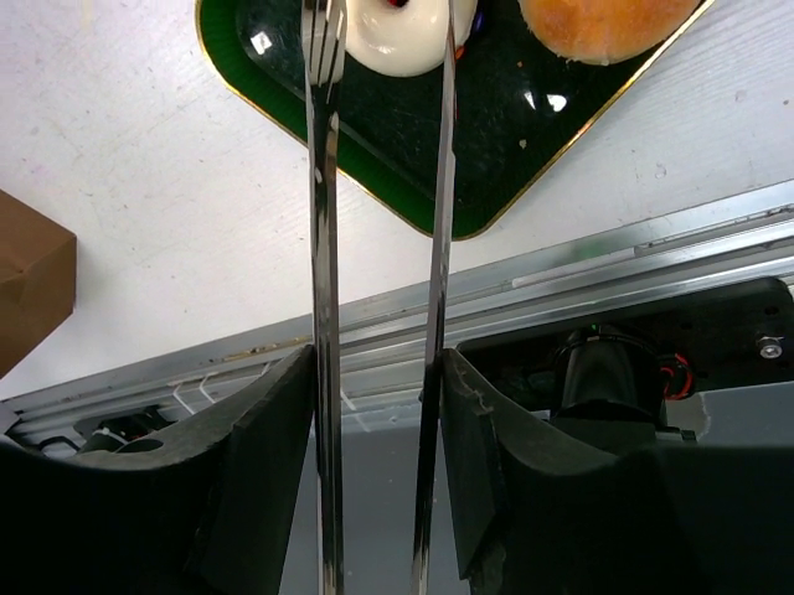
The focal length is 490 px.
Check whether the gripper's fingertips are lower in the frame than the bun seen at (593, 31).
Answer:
Yes.
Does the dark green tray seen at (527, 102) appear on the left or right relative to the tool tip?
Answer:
Right.
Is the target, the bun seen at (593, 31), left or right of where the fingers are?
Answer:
Right.
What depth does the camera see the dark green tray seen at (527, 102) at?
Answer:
0.234 meters.
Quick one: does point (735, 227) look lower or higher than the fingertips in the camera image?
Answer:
Higher.
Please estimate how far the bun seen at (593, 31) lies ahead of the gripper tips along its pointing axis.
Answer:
0.108 meters.
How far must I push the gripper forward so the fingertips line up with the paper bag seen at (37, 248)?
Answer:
0.197 meters.
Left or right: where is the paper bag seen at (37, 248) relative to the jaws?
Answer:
Left.
